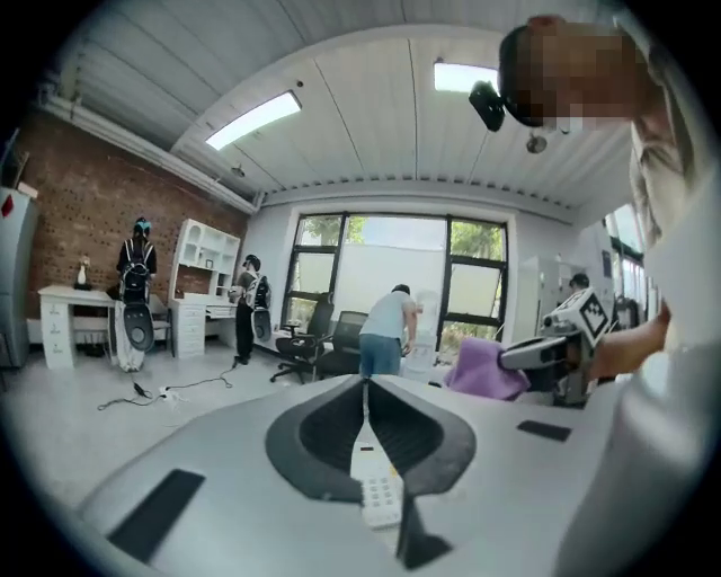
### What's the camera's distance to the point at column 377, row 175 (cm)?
221.1 centimetres

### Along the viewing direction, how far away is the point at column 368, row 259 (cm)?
272.1 centimetres

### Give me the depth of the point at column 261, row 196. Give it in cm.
284.2 centimetres

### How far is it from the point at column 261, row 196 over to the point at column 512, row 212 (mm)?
4375 millimetres

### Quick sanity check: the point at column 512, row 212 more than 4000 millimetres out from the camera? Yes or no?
No

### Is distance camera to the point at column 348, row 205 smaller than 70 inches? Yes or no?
No

